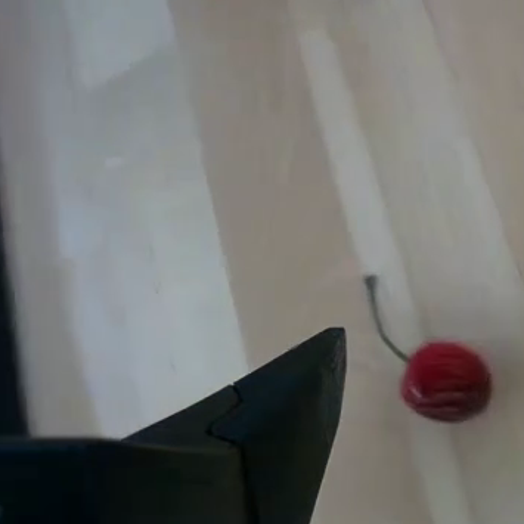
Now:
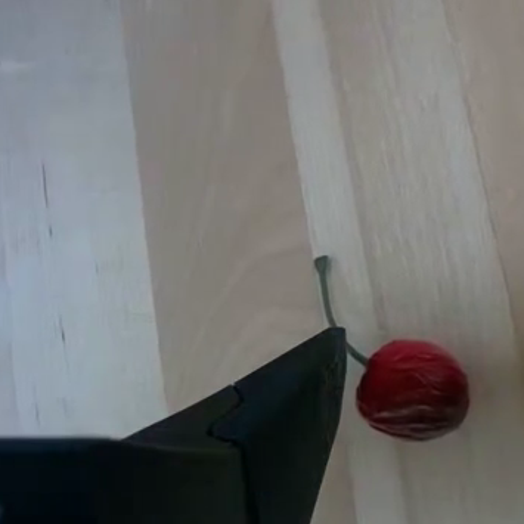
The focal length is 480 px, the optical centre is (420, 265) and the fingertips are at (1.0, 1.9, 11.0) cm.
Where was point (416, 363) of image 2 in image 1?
[445, 360]
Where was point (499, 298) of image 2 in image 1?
[520, 301]
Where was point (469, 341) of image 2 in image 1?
[495, 339]
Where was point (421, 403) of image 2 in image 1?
[453, 392]
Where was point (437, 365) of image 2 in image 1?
[461, 361]
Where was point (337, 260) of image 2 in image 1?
[382, 277]
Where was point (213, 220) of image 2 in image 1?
[280, 256]
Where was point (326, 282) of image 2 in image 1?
[375, 295]
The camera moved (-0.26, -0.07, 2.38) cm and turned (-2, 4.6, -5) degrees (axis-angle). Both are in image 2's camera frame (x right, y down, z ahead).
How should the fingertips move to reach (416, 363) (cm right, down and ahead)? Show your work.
In image 1: (445, 360)
Lens distortion: small
With the camera's turn undone = (445, 360) rotated by (2, -4.6, 5) degrees = (399, 343)
Shift in y = 343 − 363 = -20 px
Pixels from centre = 343 − 265 = 78 px
Depth = (focal length × move down − pixels from centre × move ahead) / shift = (480 × (-0.07) − 78 × 2.38) / (-20) = (-33.6 − 185.64) / (-20) = -219.24 / (-20) = 11.0 cm
Right of the camera = (x − centre x) × depth / focal length = (416 − 420) × 11.0 / 480 = -0.1 cm
Down from the camera = (y − centre y) × depth / focal length = (363 − 265) × 11.0 / 480 = 2.2 cm
From the fingertips = (right, down, depth) − fingertips = (-0.1, 2.2, 11.0) − (1.0, 1.9, 11.0) = (-1.1, 0.3, 0.0) cm
If I closed now, would that point be between the fingertips? yes
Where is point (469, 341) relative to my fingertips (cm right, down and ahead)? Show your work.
In image 1: (495, 339)
Lens distortion: small
With the camera's turn undone = (495, 339) rotated by (2, -4.6, 5) degrees = (450, 326)
Shift in x = 450 − 469 = -19 px
Pixels from centre = 450 − 420 = 30 px
Depth = (focal length × move right − pixels from centre × move ahead) / shift = (480 × (-0.26) − 30 × 2.38) / (-19) = (-124.8 − 71.4) / (-19) = -196.2 / (-19) = 10.3 cm
Right of the camera = (x − centre x) × depth / focal length = (469 − 420) × 10.3 / 480 = 1.1 cm
Down from the camera = (y − centre y) × depth / focal length = (341 − 265) × 10.3 / 480 = 1.6 cm
From the fingertips = (right, down, depth) − fingertips = (1.1, 1.6, 10.3) − (1.0, 1.9, 11.0) = (0.1, -0.3, -0.7) cm
If I closed now, would that point be between the fingertips? yes
